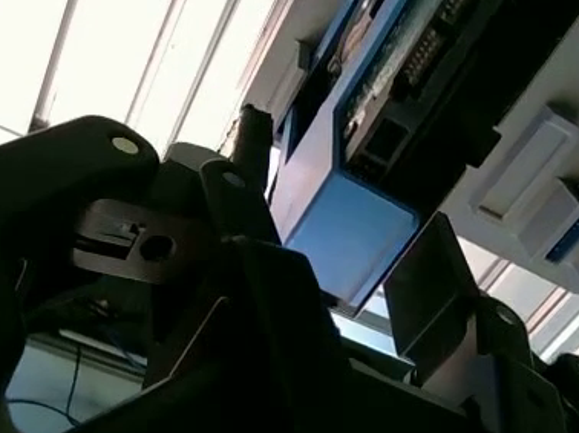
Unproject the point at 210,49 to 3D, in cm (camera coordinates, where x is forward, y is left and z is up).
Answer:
(26.7, 3.4, 7.3)

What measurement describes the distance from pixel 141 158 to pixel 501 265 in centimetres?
25.3

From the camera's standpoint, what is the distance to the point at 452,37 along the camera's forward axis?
11.2 centimetres

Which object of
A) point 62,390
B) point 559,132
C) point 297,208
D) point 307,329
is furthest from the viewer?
point 62,390

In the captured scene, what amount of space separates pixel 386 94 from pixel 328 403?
6.7 cm

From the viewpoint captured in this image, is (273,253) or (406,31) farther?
(406,31)

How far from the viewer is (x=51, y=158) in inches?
3.84

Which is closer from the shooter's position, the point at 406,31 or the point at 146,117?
the point at 406,31

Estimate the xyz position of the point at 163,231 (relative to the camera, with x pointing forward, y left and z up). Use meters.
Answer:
(0.104, 0.022, -0.003)

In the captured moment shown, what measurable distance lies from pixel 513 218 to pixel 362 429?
0.777 feet

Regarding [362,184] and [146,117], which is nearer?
[362,184]

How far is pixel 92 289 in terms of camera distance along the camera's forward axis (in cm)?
10.0

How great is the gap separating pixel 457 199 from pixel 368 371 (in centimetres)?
21.1

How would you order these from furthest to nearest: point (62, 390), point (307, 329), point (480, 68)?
point (62, 390)
point (480, 68)
point (307, 329)

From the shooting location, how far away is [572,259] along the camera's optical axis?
0.302 m

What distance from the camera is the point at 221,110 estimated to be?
0.281m

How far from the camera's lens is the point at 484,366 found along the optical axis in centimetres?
10.1

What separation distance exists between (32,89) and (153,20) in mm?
67

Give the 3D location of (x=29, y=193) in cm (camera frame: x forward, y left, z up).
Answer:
(8.8, 3.8, 0.3)

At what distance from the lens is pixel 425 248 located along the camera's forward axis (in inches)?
5.75

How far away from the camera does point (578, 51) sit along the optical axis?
0.829ft

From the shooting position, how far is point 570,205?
270 millimetres
